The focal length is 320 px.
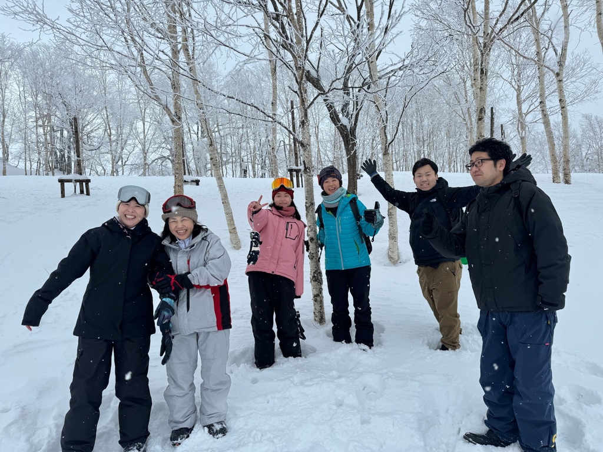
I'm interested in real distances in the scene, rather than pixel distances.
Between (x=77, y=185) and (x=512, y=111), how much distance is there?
25816mm

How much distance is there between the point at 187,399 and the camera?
242cm

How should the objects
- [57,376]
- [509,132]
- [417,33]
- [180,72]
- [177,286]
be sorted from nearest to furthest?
[177,286] → [57,376] → [180,72] → [417,33] → [509,132]

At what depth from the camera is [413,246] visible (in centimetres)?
351

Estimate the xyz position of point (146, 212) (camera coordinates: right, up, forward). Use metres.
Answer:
(-1.26, 0.11, 2.62)

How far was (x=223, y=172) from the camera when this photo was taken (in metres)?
37.4

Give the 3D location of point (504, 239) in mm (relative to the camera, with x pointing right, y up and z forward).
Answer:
(1327, -86, 2105)

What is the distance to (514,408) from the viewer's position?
2.05 meters

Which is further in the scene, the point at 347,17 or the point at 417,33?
the point at 417,33

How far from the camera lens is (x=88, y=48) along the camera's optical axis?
6.50 metres

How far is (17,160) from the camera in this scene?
37531 mm

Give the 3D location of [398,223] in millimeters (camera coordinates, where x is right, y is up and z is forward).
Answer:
(3182, 67, 10539)

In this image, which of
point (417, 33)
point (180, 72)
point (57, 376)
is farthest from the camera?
point (417, 33)

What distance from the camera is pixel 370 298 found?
207 inches

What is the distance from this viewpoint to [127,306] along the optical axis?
2396 millimetres

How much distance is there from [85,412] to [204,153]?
3197cm

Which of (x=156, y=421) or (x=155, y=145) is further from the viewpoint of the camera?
(x=155, y=145)

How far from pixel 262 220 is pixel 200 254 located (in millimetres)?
876

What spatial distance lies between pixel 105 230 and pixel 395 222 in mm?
6431

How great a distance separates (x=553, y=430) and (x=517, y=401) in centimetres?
23

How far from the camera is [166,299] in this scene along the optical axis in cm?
238

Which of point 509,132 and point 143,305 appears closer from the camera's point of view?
point 143,305

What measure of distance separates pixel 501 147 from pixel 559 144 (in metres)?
46.1
